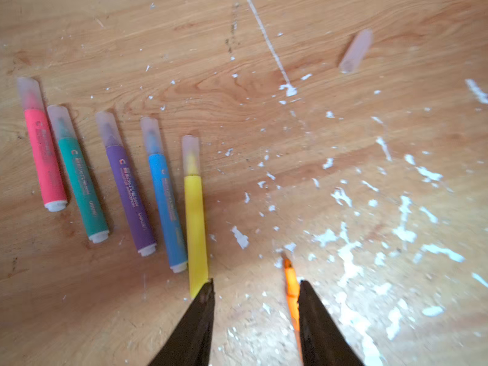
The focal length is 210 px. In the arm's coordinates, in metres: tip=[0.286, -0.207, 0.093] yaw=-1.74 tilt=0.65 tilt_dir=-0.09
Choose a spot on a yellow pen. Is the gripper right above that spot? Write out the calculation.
Yellow pen: at (195, 222)
Going straight down, the gripper lands at: (255, 257)
Error right in the image ≈ -0.052 m
Error up in the image ≈ 0.029 m
Image right, in the arm's axes = (cos(yaw), sin(yaw)) = (cos(-1.74), sin(-1.74)) = (-0.168, -0.986)
Image up, in the arm's axes = (-sin(yaw), cos(yaw)) = (0.986, -0.168)
Move = error right · image right + error up · image up = -0.052 · (-0.168, -0.986) + 0.029 · (0.986, -0.168) = (0.037, 0.046) m
Target = tip + move = (0.286, -0.207) + (0.037, 0.046) = (0.323, -0.161) m
Length of the move = √(0.037² + 0.046²) = 0.059 m
Lined up (within 0.02 m)? 0.059 ≥ 0.02, so no
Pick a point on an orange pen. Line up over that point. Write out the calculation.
Orange pen: at (291, 291)
Going straight down, the gripper lands at: (255, 257)
Error right in the image ≈ 0.030 m
Error up in the image ≈ -0.024 m
Image right, in the arm's axes = (cos(yaw), sin(yaw)) = (cos(-1.74), sin(-1.74)) = (-0.168, -0.986)
Image up, in the arm's axes = (-sin(yaw), cos(yaw)) = (0.986, -0.168)
Move = error right · image right + error up · image up = 0.030 · (-0.168, -0.986) + (-0.024) · (0.986, -0.168) = (-0.029, -0.026) m
Target = tip + move = (0.286, -0.207) + (-0.029, -0.026) = (0.257, -0.233) m
Length of the move = √((-0.029)² + (-0.026)²) = 0.039 m
Lined up to begin with (within 0.02 m)? 0.039 ≥ 0.02, so no
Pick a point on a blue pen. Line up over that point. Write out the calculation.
Blue pen: at (164, 206)
Going straight down, the gripper lands at: (255, 257)
Error right in the image ≈ -0.078 m
Error up in the image ≈ 0.041 m
Image right, in the arm's axes = (cos(yaw), sin(yaw)) = (cos(-1.74), sin(-1.74)) = (-0.168, -0.986)
Image up, in the arm's axes = (-sin(yaw), cos(yaw)) = (0.986, -0.168)
Move = error right · image right + error up · image up = -0.078 · (-0.168, -0.986) + 0.041 · (0.986, -0.168) = (0.054, 0.070) m
Target = tip + move = (0.286, -0.207) + (0.054, 0.070) = (0.340, -0.137) m
Length of the move = √(0.054² + 0.070²) = 0.088 m
Lined up to begin with (within 0.02 m)? 0.088 ≥ 0.02, so no
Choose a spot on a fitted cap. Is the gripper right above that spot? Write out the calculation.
Fitted cap: at (29, 93)
Going straight down, the gripper lands at: (255, 257)
Error right in the image ≈ -0.229 m
Error up in the image ≈ 0.149 m
Image right, in the arm's axes = (cos(yaw), sin(yaw)) = (cos(-1.74), sin(-1.74)) = (-0.168, -0.986)
Image up, in the arm's axes = (-sin(yaw), cos(yaw)) = (0.986, -0.168)
Move = error right · image right + error up · image up = -0.229 · (-0.168, -0.986) + 0.149 · (0.986, -0.168) = (0.185, 0.201) m
Target = tip + move = (0.286, -0.207) + (0.185, 0.201) = (0.471, -0.006) m
Length of the move = √(0.185² + 0.201²) = 0.273 m
Lined up (within 0.02 m)? 0.273 ≥ 0.02, so no
